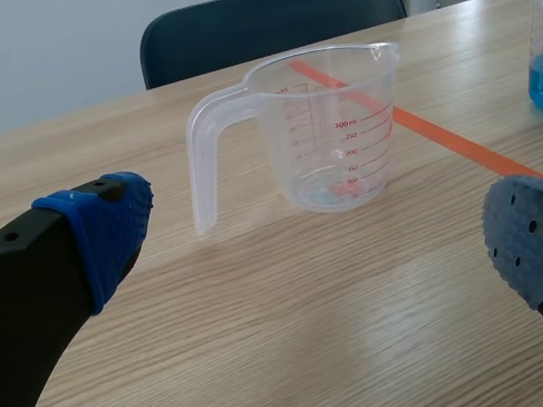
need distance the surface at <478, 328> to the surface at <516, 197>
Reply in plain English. The 3D distance between the surface at <478, 328> and the surface at <516, 197> comes to 4.7 inches.
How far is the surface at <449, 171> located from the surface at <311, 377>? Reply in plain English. The distance from the surface at <449, 171> to the surface at <311, 377> is 7.4 inches.
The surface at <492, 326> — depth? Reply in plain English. From the lens, the surface at <492, 326> is about 7.7 inches away.
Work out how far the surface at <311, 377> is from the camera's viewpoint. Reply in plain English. Measured from the camera, the surface at <311, 377> is 7.5 inches away.
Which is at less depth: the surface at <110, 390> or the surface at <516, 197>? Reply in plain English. Looking at the surface at <110, 390> and the surface at <516, 197>, the camera sits closer to the surface at <516, 197>.
